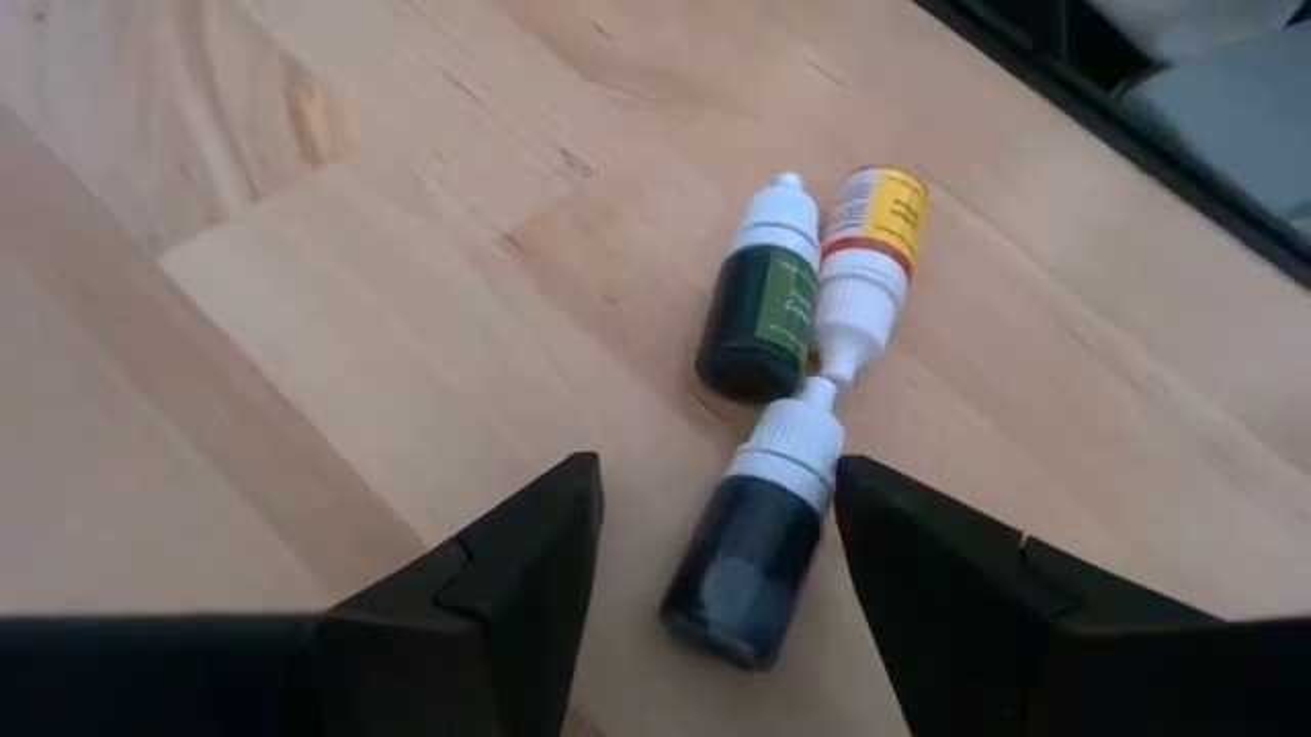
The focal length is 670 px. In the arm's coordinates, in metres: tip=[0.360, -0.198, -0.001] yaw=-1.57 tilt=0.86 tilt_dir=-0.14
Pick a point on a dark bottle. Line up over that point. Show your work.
Dark bottle: pixel (750, 533)
Going straight down, the gripper lands at: (722, 490)
Error right in the image ≈ 0.003 m
Error up in the image ≈ -0.008 m
Image right, in the arm's axes = (cos(yaw), sin(yaw)) = (cos(-1.57), sin(-1.57)) = (0.001, -1.000)
Image up, in the arm's axes = (-sin(yaw), cos(yaw)) = (1.000, 0.001)
Move = error right × image right + error up × image up = 0.003 × (0.001, -1.000) + (-0.008) × (1.000, 0.001) = (-0.008, -0.003) m
New position = tip + move = (0.360, -0.198) + (-0.008, -0.003) = (0.352, -0.201) m
Distance to move = √((-0.008)² + (-0.003)²) = 0.009 m
Lined up to begin with (within 0.02 m)? 0.009 < 0.02, so yes
